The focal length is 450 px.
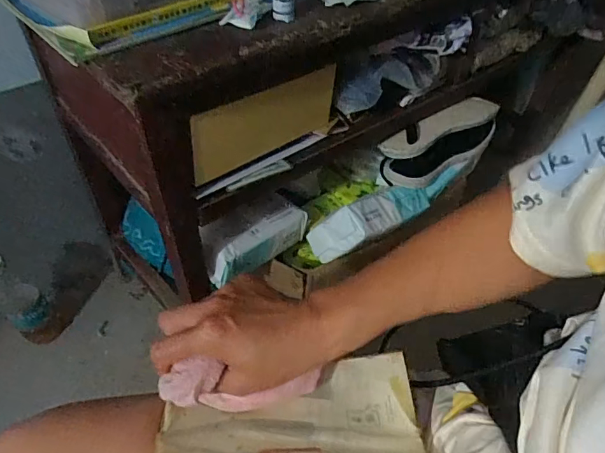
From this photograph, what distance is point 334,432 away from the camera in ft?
1.137

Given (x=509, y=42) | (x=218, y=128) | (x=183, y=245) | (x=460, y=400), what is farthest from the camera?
(x=509, y=42)

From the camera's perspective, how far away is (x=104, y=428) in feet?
1.213

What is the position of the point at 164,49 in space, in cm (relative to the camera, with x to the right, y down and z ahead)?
(-12.1, -15.5, 39.3)

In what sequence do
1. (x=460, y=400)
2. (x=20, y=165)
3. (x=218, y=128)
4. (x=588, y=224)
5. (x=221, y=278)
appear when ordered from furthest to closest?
(x=20, y=165)
(x=221, y=278)
(x=218, y=128)
(x=460, y=400)
(x=588, y=224)

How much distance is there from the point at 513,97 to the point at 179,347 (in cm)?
100.9

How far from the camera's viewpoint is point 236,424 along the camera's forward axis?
0.347 meters

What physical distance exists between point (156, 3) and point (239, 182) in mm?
198

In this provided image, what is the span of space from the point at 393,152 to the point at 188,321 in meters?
0.438

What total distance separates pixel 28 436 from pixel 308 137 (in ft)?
1.417

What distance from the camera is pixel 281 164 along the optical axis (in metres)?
0.559

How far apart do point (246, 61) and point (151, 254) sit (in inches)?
20.25

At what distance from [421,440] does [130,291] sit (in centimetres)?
76.0

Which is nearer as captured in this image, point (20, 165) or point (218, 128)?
point (218, 128)

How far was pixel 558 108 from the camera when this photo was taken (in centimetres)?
111.7

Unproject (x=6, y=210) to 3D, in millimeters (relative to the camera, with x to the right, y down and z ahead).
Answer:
(-509, -27, 769)

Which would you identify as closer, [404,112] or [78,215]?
[404,112]

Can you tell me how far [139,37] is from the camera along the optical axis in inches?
15.73

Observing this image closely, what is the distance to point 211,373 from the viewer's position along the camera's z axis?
1.058ft

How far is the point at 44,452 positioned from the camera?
33.7 centimetres

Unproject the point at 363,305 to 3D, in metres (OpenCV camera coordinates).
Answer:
(0.045, 0.059, 0.332)

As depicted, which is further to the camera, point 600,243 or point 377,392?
point 377,392

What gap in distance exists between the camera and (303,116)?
23.13 inches
